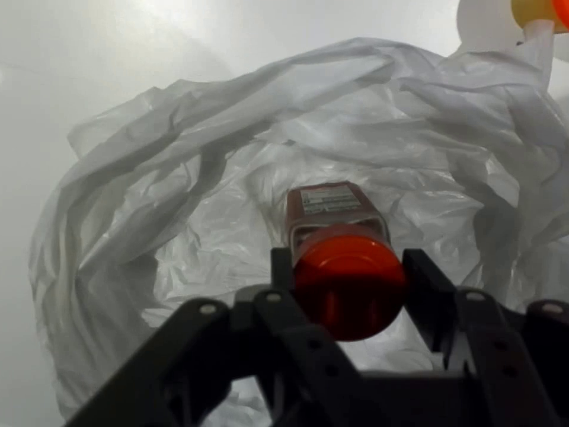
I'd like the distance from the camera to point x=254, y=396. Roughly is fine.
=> Roughly 28 centimeters from the viewpoint.
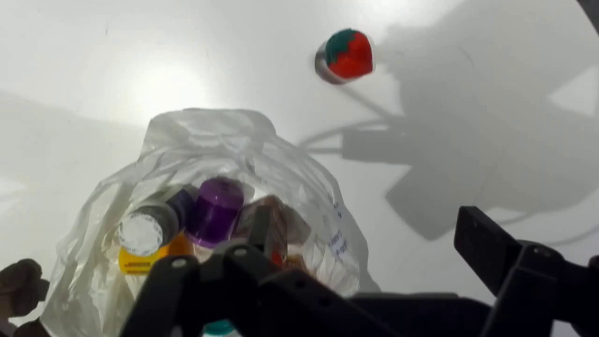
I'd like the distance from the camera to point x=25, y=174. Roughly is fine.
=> Roughly 36 centimeters from the viewpoint.
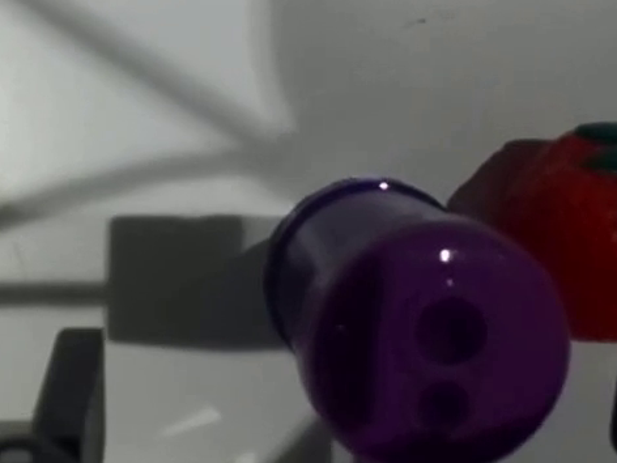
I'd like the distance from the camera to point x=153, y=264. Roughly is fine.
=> Roughly 21 centimeters from the viewpoint.
